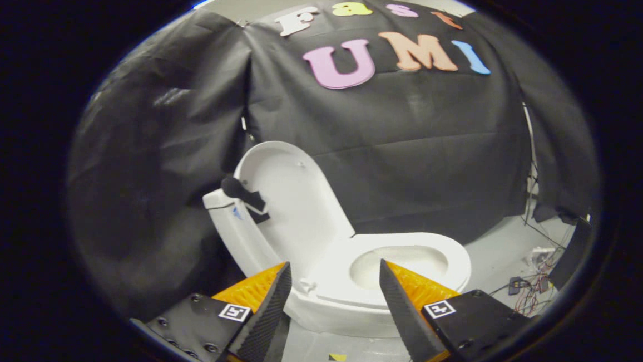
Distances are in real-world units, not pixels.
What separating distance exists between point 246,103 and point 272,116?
0.168 meters

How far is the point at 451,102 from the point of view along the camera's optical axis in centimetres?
55.9

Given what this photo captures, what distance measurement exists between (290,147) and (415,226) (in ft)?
2.184

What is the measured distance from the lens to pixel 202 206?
469 millimetres

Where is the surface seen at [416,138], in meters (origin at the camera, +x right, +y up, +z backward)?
(0.376, 0.206, -0.649)

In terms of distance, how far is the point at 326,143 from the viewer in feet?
2.466

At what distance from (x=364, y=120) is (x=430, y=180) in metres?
0.398

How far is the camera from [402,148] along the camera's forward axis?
67.4cm

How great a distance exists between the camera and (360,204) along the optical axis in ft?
2.560

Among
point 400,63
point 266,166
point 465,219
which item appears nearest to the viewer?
point 266,166

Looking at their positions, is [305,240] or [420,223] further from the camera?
[420,223]

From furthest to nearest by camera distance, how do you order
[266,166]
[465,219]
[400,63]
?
[465,219] → [400,63] → [266,166]

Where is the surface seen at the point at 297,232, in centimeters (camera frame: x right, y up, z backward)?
(-7.2, -16.9, -50.6)

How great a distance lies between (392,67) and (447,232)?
91.1cm

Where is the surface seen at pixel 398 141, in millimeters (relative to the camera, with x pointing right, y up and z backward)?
(305, 187, -673)

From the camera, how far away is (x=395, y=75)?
59.6cm

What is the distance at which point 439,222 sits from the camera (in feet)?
2.307

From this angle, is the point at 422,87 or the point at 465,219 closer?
the point at 422,87

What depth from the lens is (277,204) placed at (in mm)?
481

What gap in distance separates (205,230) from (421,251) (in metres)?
0.634

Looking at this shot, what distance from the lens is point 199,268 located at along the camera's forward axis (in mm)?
379

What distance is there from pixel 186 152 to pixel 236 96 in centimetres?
38.2

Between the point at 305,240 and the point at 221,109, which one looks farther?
the point at 221,109
